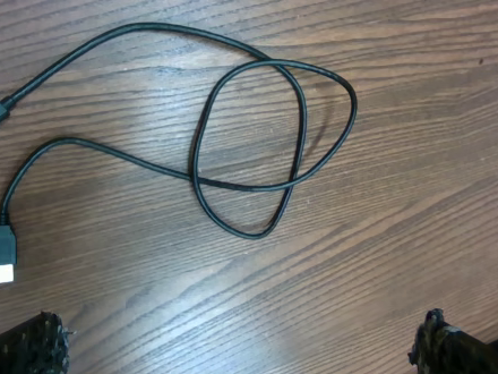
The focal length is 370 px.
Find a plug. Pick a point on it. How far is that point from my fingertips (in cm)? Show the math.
Where the fingertips would meet: pixel (240, 334), depth ≈ 9.5 cm
Plug: pixel (2, 239), depth ≈ 24.1 cm
Ahead = object depth - fingertip depth = 24.1 - 9.5 = 14.6 cm
Right of the fingertips ≈ -15.9 cm
Down from the fingertips ≈ -1.0 cm
Total distance = √(ahead² + right² + down²) = √(14.6² + (-15.9)² + (-1.0)²) = 21.6 cm
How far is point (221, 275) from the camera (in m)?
0.308
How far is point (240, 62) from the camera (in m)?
0.274
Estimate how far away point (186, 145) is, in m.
0.275
